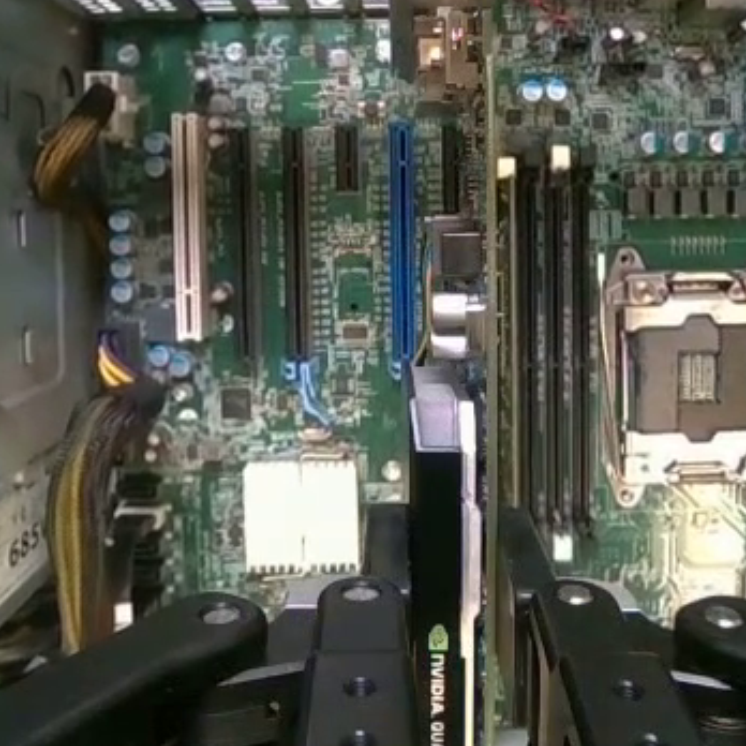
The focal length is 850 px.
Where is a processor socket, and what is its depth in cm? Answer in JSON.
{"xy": [699, 371], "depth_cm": 33.0}
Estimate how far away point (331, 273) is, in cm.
32.9
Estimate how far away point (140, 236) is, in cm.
32.6
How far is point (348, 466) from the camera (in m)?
0.33
